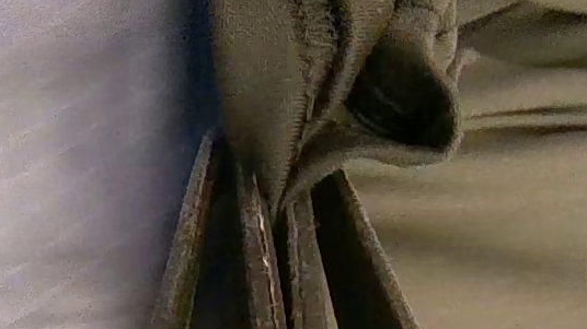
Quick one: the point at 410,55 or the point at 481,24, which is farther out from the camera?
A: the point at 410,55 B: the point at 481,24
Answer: B
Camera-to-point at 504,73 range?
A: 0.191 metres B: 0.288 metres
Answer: A
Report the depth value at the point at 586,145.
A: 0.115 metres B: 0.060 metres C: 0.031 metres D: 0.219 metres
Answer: D
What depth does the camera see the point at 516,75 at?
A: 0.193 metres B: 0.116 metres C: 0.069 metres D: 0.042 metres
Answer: A
